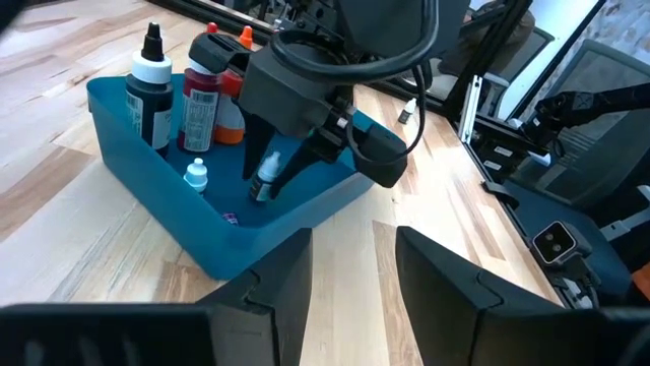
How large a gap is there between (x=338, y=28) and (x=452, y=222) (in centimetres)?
29.4

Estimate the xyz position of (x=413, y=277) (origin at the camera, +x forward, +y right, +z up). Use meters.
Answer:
(0.087, 0.023, -0.024)

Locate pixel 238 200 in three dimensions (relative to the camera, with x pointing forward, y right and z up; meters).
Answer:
(0.305, -0.083, -0.014)

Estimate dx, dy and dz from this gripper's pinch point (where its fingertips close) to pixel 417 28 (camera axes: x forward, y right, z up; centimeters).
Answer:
(4.9, 3.4, 9.5)

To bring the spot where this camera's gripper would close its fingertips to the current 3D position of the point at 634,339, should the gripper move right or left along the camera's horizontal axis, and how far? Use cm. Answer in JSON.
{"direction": "right", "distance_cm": 2.2}

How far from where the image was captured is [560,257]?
1.275 feet

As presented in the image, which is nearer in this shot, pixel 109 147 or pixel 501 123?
pixel 109 147

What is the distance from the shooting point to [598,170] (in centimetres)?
152.3

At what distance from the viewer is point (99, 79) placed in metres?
0.247

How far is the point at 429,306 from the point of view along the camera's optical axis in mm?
78

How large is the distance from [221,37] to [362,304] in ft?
0.784

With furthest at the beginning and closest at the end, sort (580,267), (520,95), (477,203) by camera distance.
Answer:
(520,95), (477,203), (580,267)

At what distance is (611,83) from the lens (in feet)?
4.478

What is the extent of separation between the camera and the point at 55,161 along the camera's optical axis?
26.3cm

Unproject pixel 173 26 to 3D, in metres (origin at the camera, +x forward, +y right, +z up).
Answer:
(0.585, -0.277, 0.286)

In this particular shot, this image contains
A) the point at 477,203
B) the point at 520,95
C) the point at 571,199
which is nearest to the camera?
the point at 477,203

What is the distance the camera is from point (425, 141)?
1.974 ft

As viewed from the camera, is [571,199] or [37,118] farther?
[571,199]

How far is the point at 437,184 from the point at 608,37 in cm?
326.4

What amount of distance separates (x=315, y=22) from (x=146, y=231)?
0.636ft

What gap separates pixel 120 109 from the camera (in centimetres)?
26.5

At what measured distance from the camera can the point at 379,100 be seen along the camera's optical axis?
688mm

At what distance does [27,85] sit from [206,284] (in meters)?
0.282

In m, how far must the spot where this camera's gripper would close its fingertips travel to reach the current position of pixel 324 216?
0.205

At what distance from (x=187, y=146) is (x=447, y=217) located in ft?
1.047

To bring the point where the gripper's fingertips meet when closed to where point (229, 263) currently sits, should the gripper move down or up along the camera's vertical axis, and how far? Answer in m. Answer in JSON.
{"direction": "down", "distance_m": 0.033}
